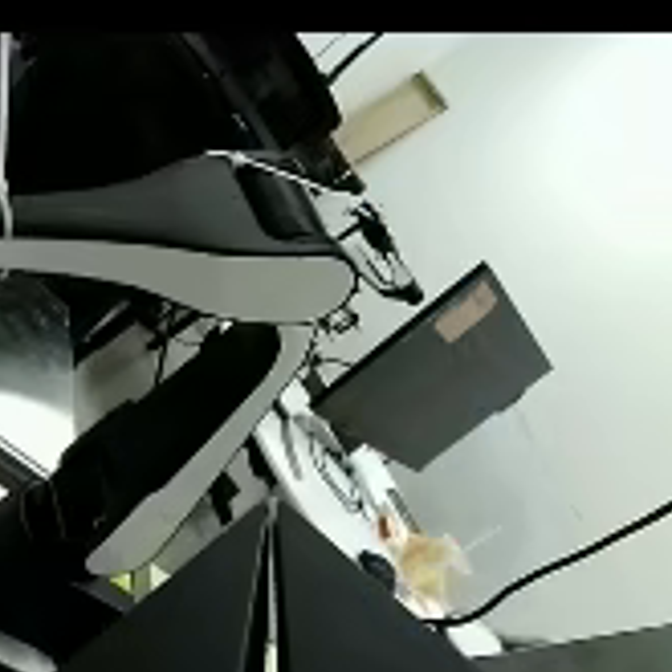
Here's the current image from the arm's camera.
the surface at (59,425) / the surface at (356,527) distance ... 3.3 ft
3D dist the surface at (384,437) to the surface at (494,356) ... 0.9 ft
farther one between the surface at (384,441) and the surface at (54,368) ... The surface at (384,441)
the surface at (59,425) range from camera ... 3.4 ft
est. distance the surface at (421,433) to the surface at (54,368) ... 3.9 ft
